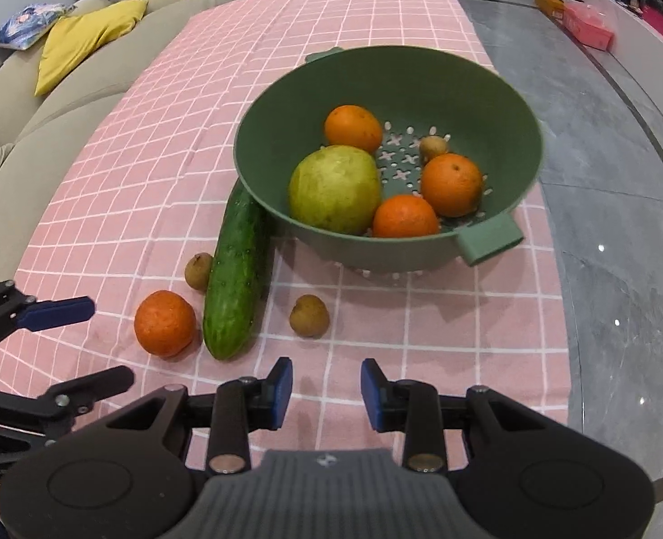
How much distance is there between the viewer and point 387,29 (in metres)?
0.414

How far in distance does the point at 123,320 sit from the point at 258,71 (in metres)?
0.359

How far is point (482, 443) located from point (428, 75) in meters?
0.272

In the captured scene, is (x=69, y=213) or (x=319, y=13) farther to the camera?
(x=319, y=13)

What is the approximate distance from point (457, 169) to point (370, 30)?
0.361 metres

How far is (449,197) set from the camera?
0.217 m

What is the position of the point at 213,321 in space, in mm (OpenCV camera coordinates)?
(-75, 33, 205)

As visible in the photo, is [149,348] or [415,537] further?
[149,348]

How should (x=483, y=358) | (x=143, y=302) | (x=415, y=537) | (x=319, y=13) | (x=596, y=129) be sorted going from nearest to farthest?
(x=415, y=537)
(x=483, y=358)
(x=143, y=302)
(x=319, y=13)
(x=596, y=129)

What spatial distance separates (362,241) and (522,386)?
5.53 inches

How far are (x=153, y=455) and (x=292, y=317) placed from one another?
16.0 cm

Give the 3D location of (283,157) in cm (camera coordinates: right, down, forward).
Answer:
(-3.7, -8.8, 25.4)

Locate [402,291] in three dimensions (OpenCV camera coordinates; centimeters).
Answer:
(4.8, 1.5, 22.5)

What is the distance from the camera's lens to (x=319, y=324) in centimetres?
20.9

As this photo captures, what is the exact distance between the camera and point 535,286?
0.208 metres

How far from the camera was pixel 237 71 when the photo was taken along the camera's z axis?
0.415 m

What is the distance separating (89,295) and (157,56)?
1.946ft

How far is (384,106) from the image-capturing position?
277 millimetres

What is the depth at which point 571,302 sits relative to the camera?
0.579 m

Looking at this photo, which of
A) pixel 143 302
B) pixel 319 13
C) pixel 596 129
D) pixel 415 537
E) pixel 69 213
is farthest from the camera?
pixel 596 129

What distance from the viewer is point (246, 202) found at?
0.788ft

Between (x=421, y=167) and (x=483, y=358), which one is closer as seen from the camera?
(x=483, y=358)

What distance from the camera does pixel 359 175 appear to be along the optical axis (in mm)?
205
